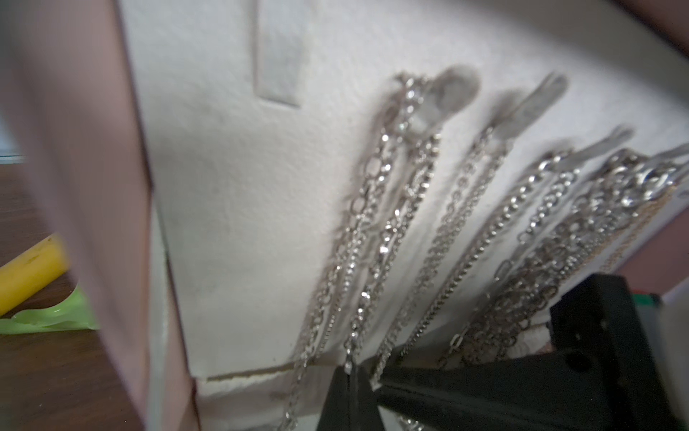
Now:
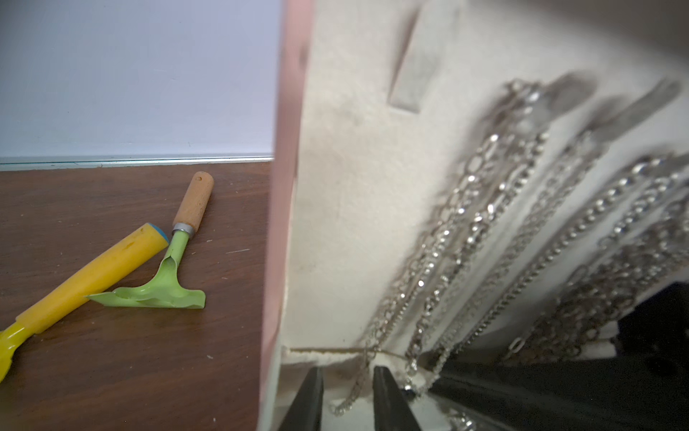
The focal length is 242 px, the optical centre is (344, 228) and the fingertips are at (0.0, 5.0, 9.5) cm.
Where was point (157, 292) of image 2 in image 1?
[75, 312]
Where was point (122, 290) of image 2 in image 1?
[27, 313]
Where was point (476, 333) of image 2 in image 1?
[417, 334]
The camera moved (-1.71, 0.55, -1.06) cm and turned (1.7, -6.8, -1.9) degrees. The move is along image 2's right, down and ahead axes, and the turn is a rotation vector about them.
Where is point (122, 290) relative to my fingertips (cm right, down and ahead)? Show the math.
In image 1: (27, 313)
Lens distortion: small
Without the rotation = (27, 313) rotated by (-1.7, 6.8, 1.9) degrees = (90, 301)
Parallax in x = 90 - 122 = -32 px
Pixels from centre = 90 - 344 = -254 px
Depth = (focal length * move right - pixels from centre * move ahead) / parallax = (242 * (-1.71) - (-254) * (-1.06)) / (-32) = (-413.82 - 269.24) / (-32) = -683.06 / (-32) = 21.3 cm
Right of the camera: about -19.6 cm
Down from the camera: about 5.0 cm
Offset = (right, down, depth) - fingertips = (-19.6, 5.0, 21.3) - (0.0, 5.0, 9.5) = (-19.6, 0.0, 11.8) cm
Would the fingertips close on that exact spot? no
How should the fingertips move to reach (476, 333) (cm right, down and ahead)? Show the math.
In image 1: (417, 334)
Lens distortion: small
Without the rotation = (417, 334) rotated by (-1.7, 6.8, 1.9) degrees = (447, 351)
Parallax in x = 447 - 476 = -29 px
Pixels from centre = 447 - 344 = 103 px
Depth = (focal length * move right - pixels from centre * move ahead) / parallax = (242 * (-1.71) - 103 * (-1.06)) / (-29) = (-413.82 - (-109.18)) / (-29) = -304.64 / (-29) = 10.5 cm
Right of the camera: about 5.7 cm
Down from the camera: about 4.2 cm
Offset = (right, down, depth) - fingertips = (5.7, 4.2, 10.5) - (0.0, 5.0, 9.5) = (5.7, -0.8, 1.0) cm
Would the fingertips close on that exact spot? no
